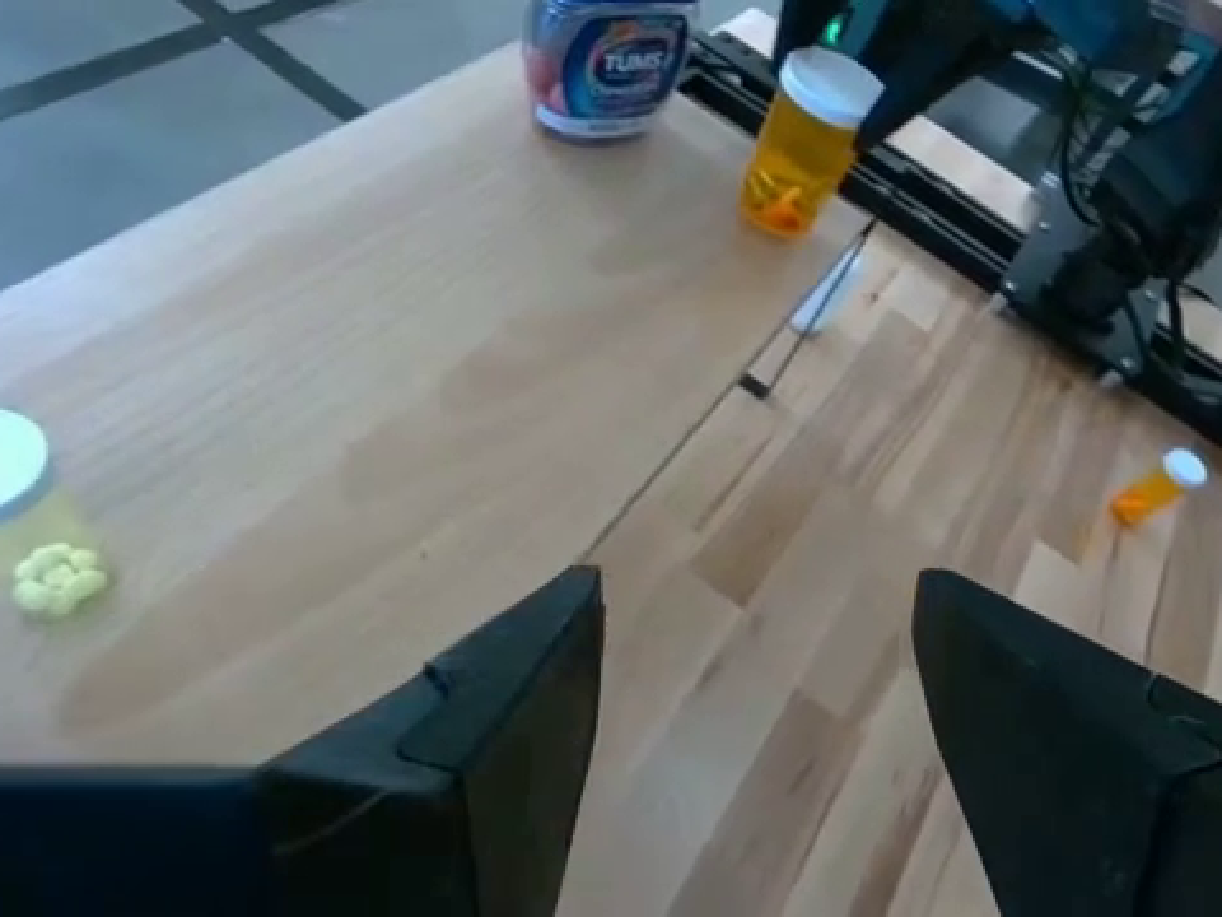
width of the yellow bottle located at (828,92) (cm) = 4.2
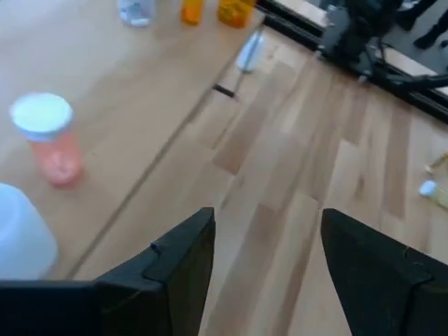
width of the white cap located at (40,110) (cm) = 2.7
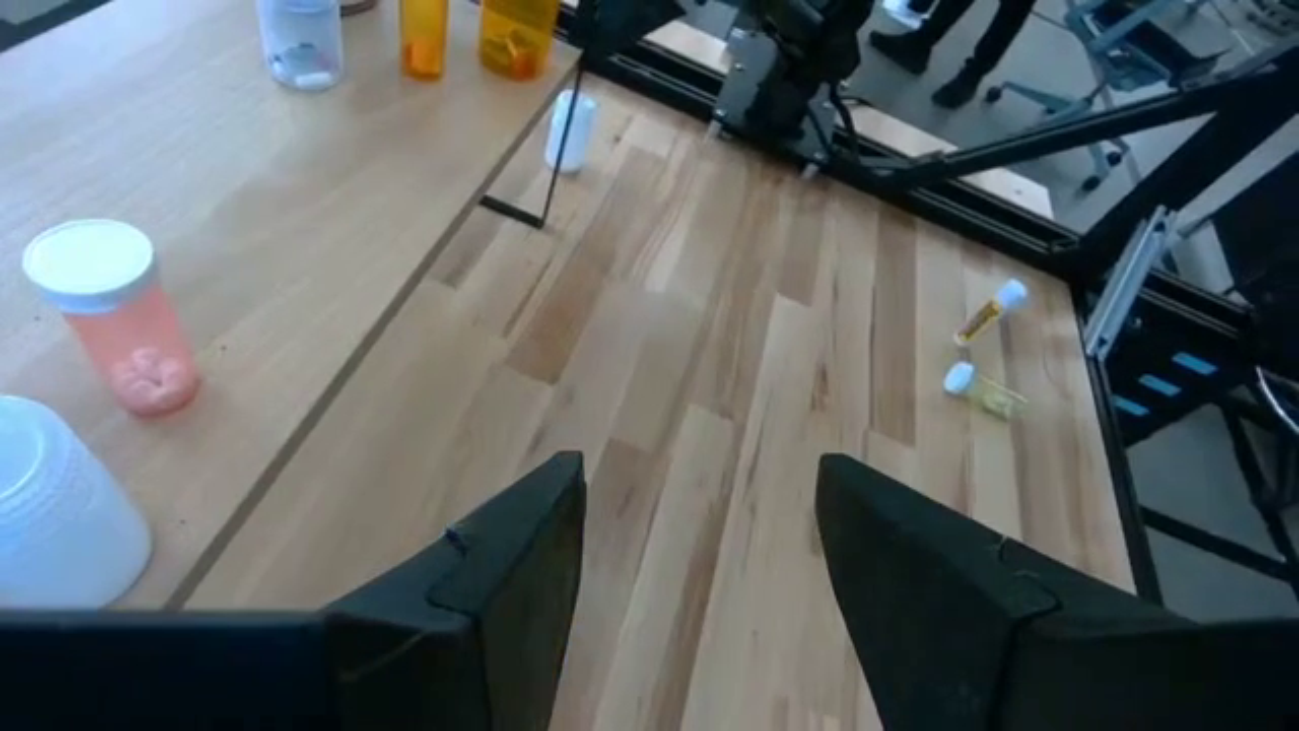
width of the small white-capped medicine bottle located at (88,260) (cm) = 2.7
